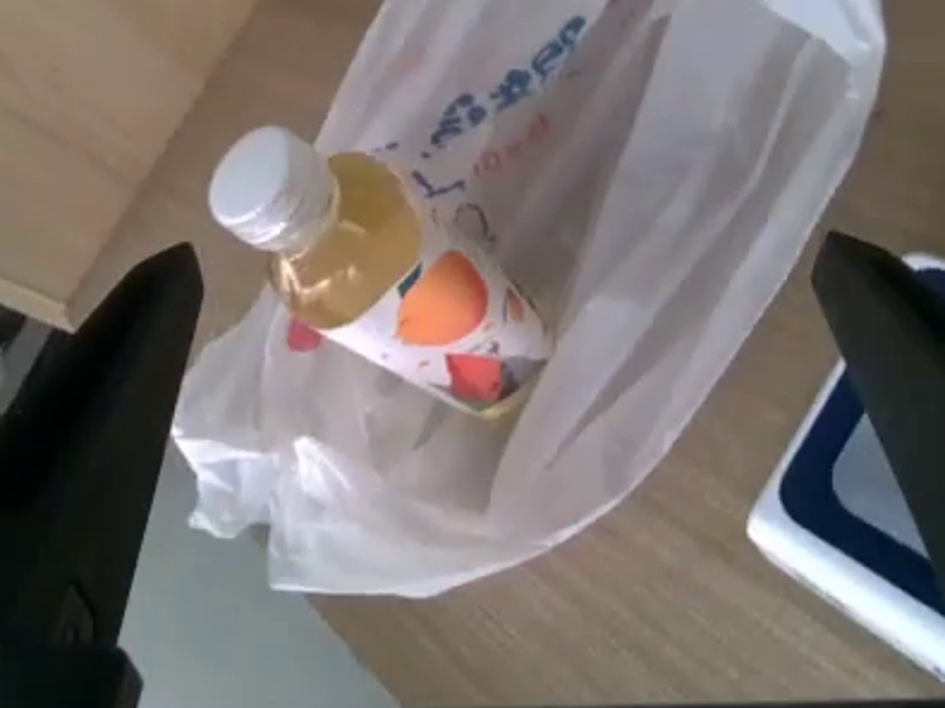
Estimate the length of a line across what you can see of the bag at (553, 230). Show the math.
Physical size ≈ 19.5 cm
Edges: (330, 107), (745, 336)
Apparent size = √((745 − 330)² + (336 − 107)²) = 474 px
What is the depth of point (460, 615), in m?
0.337
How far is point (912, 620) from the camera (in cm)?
20.9
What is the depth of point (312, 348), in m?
0.334
